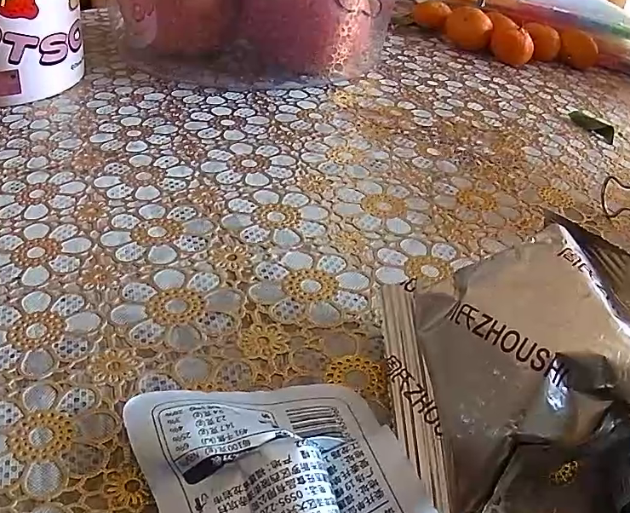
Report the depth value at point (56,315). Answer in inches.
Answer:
About 8.2 in
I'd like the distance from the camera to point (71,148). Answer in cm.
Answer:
About 30.3 cm
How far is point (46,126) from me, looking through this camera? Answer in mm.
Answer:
About 324 mm
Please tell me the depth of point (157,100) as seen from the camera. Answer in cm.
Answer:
About 35.2 cm
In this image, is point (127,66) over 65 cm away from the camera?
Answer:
No
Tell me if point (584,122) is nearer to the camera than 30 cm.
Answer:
No
